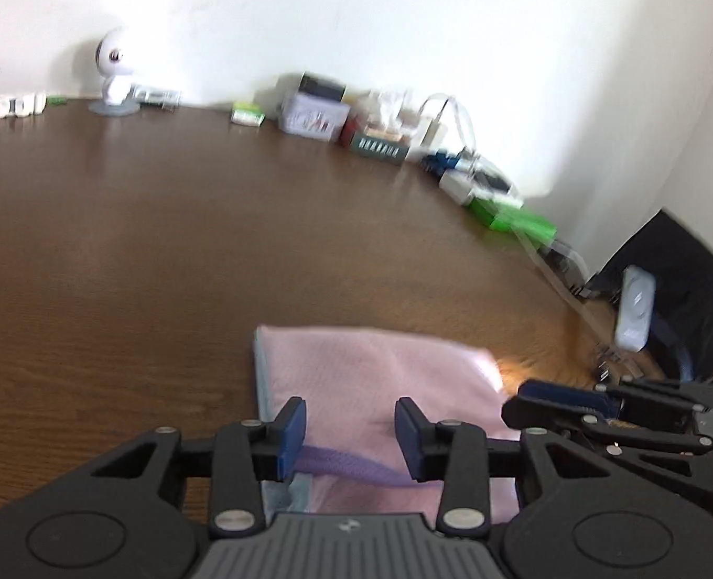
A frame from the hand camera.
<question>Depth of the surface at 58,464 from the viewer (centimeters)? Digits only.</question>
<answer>12.2</answer>
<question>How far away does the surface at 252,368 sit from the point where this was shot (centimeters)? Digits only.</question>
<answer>21.0</answer>
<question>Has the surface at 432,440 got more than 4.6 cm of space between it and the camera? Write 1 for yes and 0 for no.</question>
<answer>1</answer>
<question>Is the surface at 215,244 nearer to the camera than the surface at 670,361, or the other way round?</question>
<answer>surface at 215,244</answer>
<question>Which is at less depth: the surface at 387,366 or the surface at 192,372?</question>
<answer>surface at 192,372</answer>
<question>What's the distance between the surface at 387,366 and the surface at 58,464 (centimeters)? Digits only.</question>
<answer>18.3</answer>
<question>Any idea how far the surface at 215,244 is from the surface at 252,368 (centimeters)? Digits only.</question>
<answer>12.1</answer>
